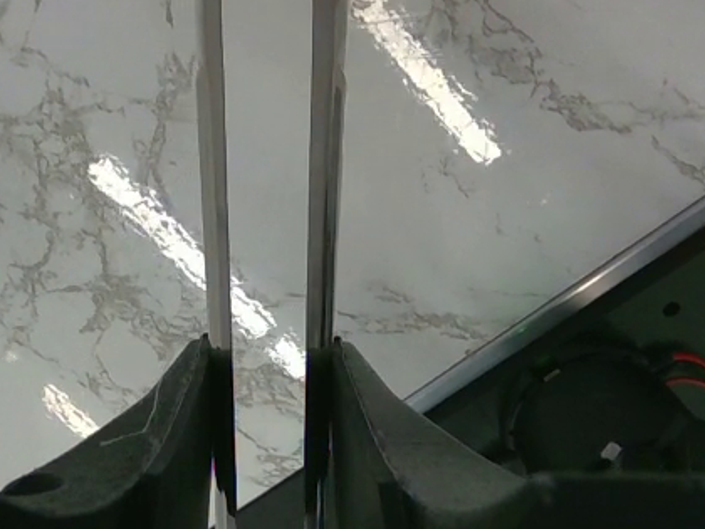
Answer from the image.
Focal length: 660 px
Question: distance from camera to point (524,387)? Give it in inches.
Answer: About 10.6 inches

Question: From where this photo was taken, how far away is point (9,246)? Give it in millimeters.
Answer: About 248 millimeters

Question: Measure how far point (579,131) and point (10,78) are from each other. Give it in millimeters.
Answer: About 207 millimeters

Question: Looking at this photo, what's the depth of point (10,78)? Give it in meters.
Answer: About 0.224 meters

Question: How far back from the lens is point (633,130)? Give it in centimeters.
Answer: About 24.8 centimeters

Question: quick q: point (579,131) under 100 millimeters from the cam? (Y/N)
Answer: N

